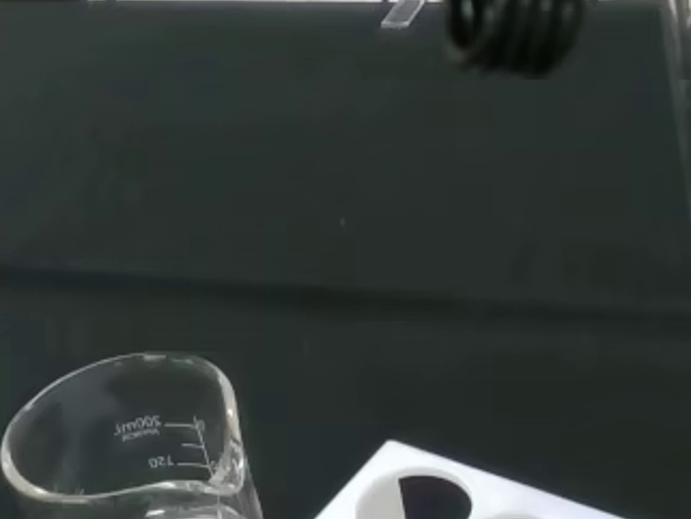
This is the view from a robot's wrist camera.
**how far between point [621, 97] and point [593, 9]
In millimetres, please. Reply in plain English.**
Straight line: 126 mm.

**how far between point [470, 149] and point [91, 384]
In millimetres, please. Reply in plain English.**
Straight line: 335 mm.

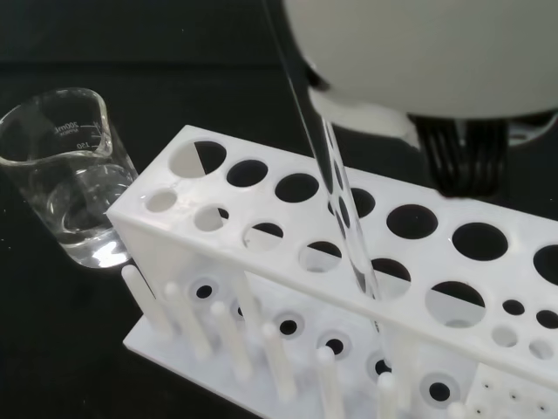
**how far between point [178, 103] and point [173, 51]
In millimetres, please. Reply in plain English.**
Straight line: 87 mm.

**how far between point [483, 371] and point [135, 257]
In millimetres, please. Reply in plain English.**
Straight line: 187 mm.

